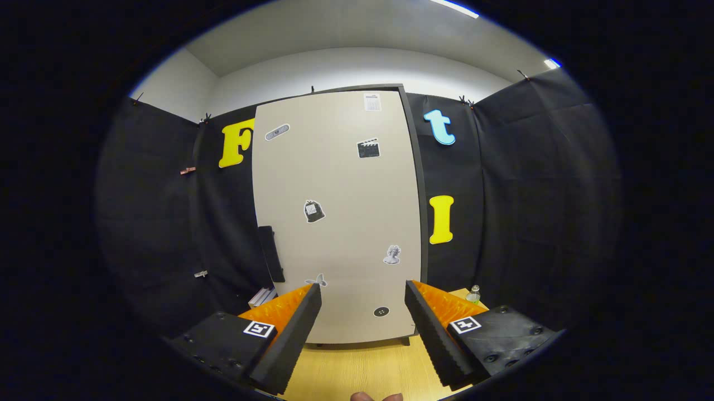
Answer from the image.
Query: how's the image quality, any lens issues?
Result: Strong fisheye distortion with heavy black vignetting around the edges, but the middle is reasonably clear.
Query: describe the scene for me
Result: A fisheye view from a gripper with two dark, orange-lined jaws faces a tall pale panel dotted with small stickers. Black cloth hangs on both sides, with some big colored letters on it. Below there's a light wood-look surface, and a couple of fingertips poke in at the bottom edge.
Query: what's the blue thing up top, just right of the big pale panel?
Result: It's a light blue letter t on the black cloth.
Query: Point [418, 221] — depth? Round it. Reply in plain English.
Result: The estimated depth of point [418, 221] from the camera is 37 cm.
